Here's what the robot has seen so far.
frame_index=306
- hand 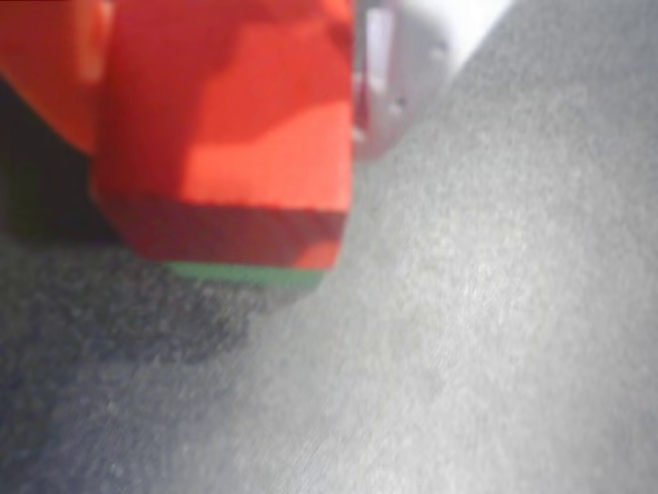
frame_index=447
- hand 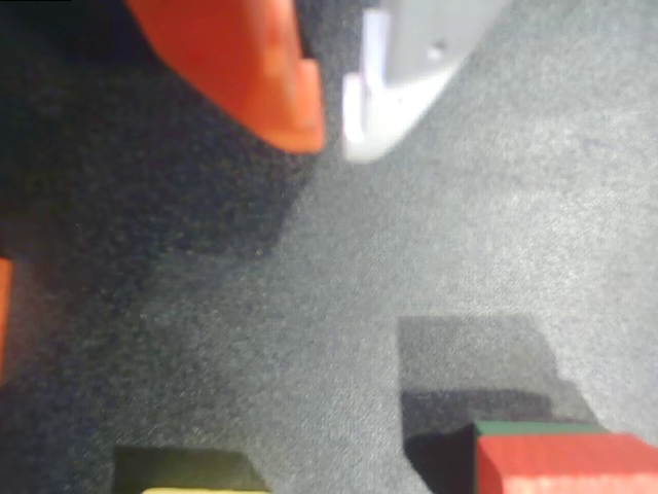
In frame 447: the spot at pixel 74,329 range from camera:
0.146 meters
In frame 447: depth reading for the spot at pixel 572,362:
0.157 meters
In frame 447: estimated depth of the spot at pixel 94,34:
0.144 meters
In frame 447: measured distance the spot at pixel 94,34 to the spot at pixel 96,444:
0.091 meters
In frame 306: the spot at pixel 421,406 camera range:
0.118 meters
